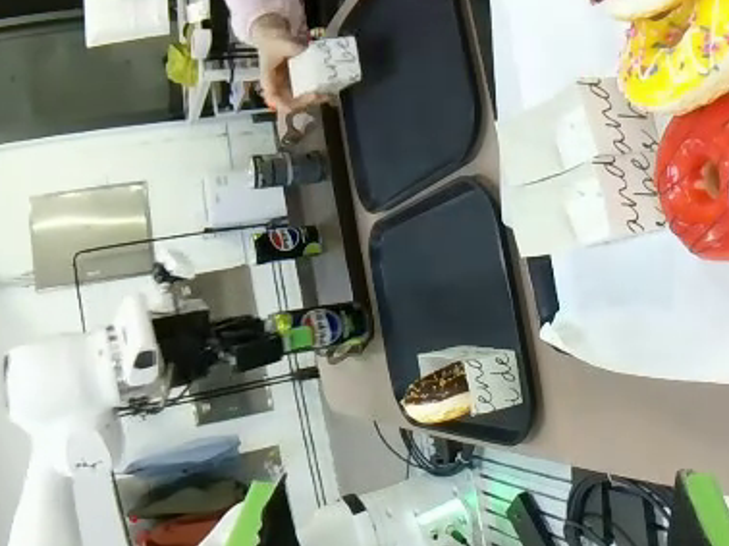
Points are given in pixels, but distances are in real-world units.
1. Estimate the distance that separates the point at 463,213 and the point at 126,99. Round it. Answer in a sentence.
The actual distance between the point at 463,213 and the point at 126,99 is close to 11 ft.
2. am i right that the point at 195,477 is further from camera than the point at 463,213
yes
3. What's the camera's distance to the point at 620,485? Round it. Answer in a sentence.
From the look of it, the point at 620,485 is 2 ft from the camera.
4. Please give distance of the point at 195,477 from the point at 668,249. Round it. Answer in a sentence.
Going straight from the point at 195,477 to the point at 668,249 covers 11 ft.
